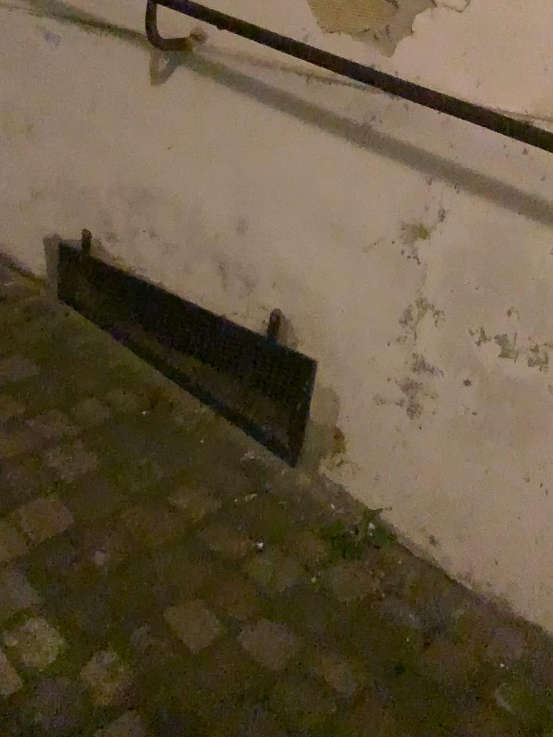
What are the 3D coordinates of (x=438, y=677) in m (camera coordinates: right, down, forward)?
(0.26, 0.49, 1.44)

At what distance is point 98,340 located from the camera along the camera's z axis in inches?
80.7

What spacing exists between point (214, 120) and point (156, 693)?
1.01m

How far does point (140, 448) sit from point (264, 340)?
327mm

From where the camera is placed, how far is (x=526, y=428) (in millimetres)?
1441

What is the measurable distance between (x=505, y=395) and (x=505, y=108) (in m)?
0.46

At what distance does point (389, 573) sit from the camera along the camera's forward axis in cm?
160

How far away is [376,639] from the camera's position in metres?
1.47

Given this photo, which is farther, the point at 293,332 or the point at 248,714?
the point at 293,332

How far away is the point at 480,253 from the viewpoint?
1.40m

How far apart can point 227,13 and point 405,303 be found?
63 centimetres

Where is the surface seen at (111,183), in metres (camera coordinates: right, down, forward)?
(-0.36, -0.41, 1.91)

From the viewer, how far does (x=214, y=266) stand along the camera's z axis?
1783mm

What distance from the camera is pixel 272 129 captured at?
1.58 m

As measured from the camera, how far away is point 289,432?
1.92 metres

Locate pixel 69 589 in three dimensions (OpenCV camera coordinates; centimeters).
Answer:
(-33, 35, 143)

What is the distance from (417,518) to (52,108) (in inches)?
47.4

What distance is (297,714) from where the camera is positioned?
1.32 m

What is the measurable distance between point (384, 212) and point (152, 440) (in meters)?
0.67
